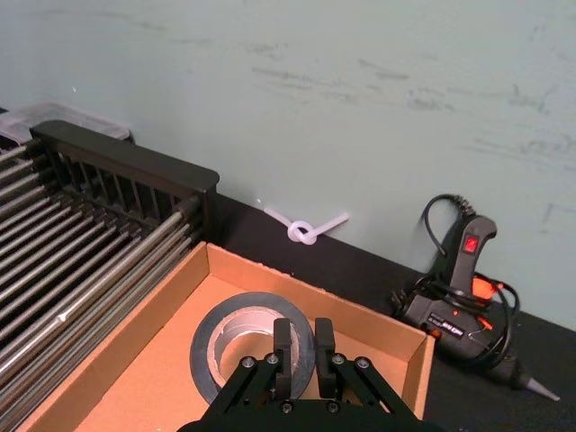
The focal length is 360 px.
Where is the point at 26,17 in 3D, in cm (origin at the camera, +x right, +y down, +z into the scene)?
(-31.9, -24.7, 42.6)

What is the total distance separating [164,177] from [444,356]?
272 millimetres

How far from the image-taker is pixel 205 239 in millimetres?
319

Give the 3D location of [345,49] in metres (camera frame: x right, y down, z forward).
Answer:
(0.041, -0.129, 0.264)

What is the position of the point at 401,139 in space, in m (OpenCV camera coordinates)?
(0.089, -0.066, 0.282)

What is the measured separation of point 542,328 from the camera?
0.308m

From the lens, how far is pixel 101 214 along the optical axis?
37.0 cm

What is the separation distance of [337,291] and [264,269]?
7.8cm

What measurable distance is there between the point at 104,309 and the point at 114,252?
12.2 centimetres

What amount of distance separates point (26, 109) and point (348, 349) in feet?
1.647

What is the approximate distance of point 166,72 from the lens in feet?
1.198

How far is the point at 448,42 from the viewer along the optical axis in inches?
9.01

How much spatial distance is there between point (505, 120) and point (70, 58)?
473 mm

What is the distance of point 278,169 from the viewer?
0.364m

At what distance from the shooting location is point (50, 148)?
35.1 centimetres

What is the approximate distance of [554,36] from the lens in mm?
202

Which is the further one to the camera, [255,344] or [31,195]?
[31,195]

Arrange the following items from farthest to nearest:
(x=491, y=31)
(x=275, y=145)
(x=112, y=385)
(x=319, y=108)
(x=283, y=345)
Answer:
(x=275, y=145)
(x=319, y=108)
(x=112, y=385)
(x=491, y=31)
(x=283, y=345)

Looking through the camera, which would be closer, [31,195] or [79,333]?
[79,333]

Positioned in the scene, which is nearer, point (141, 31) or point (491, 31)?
point (491, 31)

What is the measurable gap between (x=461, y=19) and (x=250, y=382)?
0.240 metres

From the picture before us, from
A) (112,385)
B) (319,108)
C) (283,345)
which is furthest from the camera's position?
(319,108)

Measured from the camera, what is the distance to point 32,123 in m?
0.442
